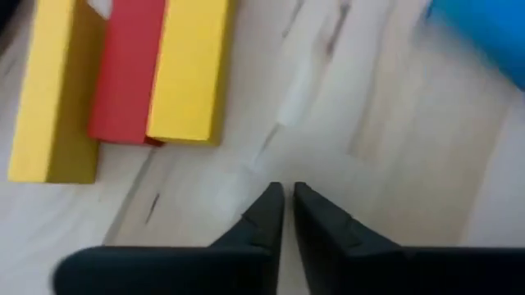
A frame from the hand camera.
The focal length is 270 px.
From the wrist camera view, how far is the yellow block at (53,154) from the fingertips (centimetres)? Measured at the fingertips, my distance to the yellow block at (53,154) is 8.6 cm.
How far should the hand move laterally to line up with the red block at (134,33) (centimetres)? The left/right gap between the gripper fingers and the red block at (134,33) measures 5.8 cm to the left.
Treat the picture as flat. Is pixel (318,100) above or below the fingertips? Pixel (318,100) appears above the fingertips in the picture.
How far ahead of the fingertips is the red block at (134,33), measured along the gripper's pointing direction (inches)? Only counting the approach direction, the red block at (134,33) is forward of the fingertip plane by 0.4 in.
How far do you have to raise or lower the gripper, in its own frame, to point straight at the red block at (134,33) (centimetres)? The up/down offset of the red block at (134,33) from the tool axis, in the gripper's own frame, is 6.3 cm up.
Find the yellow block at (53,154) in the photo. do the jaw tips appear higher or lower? In the photo, the jaw tips appear lower than the yellow block at (53,154).
